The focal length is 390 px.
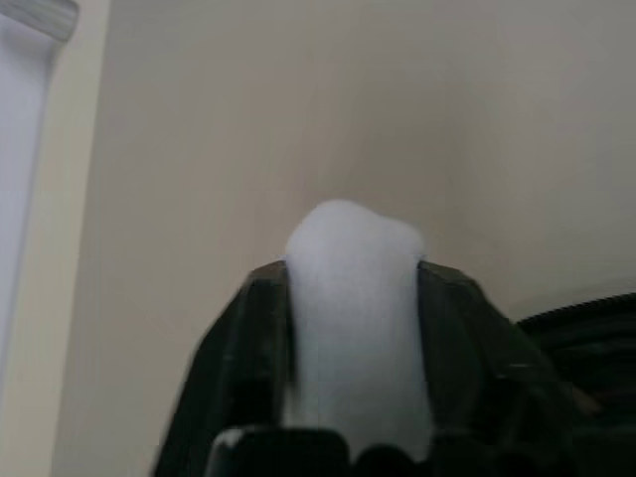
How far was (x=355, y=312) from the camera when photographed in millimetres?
79

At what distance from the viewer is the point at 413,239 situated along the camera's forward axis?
9.5cm

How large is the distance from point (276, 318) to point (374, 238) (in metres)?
0.034

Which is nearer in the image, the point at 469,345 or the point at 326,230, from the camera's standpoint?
the point at 469,345

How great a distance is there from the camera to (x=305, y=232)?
0.091 meters

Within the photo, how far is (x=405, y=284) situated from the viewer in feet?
0.280

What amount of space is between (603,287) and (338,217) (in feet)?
0.205

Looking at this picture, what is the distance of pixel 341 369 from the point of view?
0.247 feet

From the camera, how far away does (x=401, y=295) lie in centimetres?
8.3

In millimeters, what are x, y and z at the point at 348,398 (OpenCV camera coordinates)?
(6, 31, 75)

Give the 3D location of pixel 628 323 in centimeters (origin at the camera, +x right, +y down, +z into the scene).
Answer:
(6.7, 1.8, 8.4)

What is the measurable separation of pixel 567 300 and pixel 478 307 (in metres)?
0.032

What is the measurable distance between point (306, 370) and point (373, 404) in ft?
0.047

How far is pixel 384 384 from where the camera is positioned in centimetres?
7.6

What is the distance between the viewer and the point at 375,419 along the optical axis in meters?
0.074

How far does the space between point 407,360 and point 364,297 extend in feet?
0.049

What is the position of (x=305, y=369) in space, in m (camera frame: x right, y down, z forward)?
(-0.002, 0.025, 0.076)

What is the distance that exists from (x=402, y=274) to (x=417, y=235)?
0.038ft

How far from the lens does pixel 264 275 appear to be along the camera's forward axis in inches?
3.05
